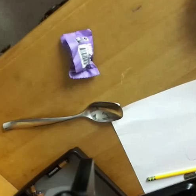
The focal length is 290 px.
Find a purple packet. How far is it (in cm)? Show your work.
Pixel: (82, 54)
Endpoints: (75, 31), (85, 78)
Span in pixels = √((85 - 75)² + (78 - 31)²) = 48 px
Physical span ≈ 6.9 cm
Distance from the camera = focal length × physical span / span in pixels = 290 × 6.9 / 48 = 41.7 cm
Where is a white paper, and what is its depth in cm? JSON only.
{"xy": [169, 122], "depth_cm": 51.4}
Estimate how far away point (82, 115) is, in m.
0.49
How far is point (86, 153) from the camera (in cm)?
54.2
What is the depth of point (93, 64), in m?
0.44
